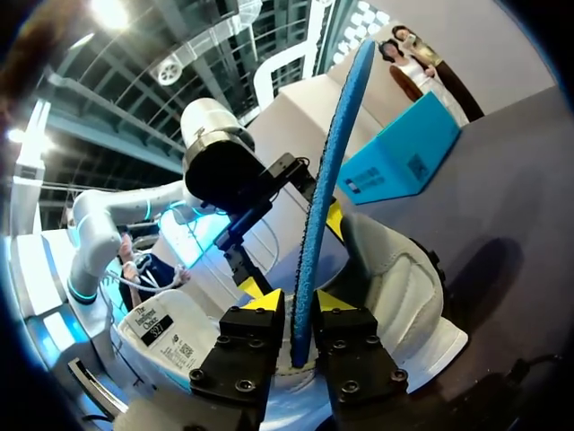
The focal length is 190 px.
Tell me whether point (220, 286) is closer to the camera than point (437, 199).
Answer: Nope.
Depth reading at point (304, 217), in meters? Tell me briefly.
Answer: Roughly 1.97 meters.
Calculate the distance from point (437, 199) to point (304, 217). Answer in meters. Answer in a sentence.
Answer: It's about 1.73 meters.
What depth would a depth sensor at the camera report for point (265, 268), in meters? Tell me briefly.
Answer: 2.08 meters, roughly.
Which lies at a shorter distance from the camera: point (325, 68) or point (206, 124)? Answer in a sentence.
Answer: Point (206, 124) is closer to the camera.
At what distance from the camera does point (263, 112) appear, in meters? Answer in a sentence.
Answer: I'd say 1.69 meters.
